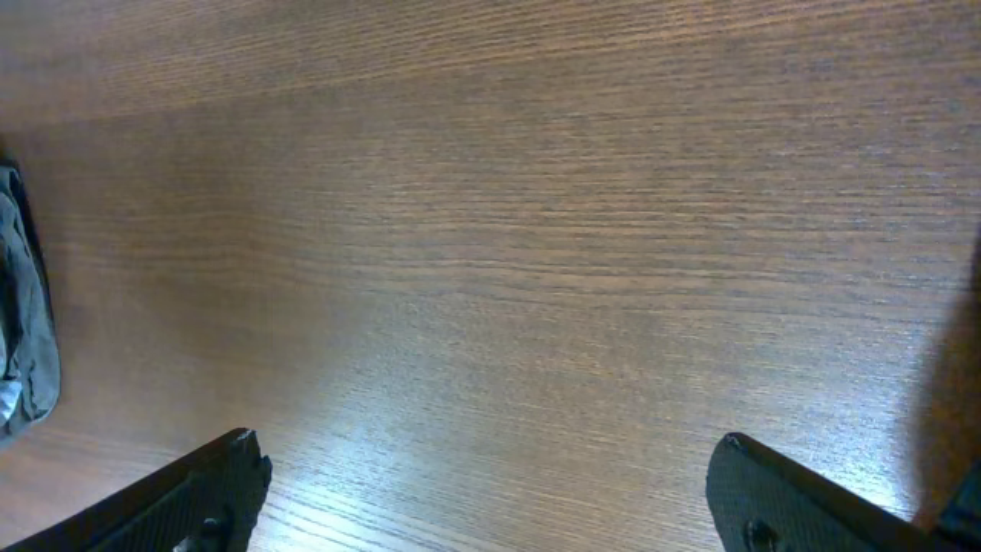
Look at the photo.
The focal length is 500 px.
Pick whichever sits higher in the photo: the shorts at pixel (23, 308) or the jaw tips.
the shorts at pixel (23, 308)

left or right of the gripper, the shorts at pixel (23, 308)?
left

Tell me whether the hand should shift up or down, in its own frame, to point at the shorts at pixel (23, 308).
down

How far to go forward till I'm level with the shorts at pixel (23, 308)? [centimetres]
25.0

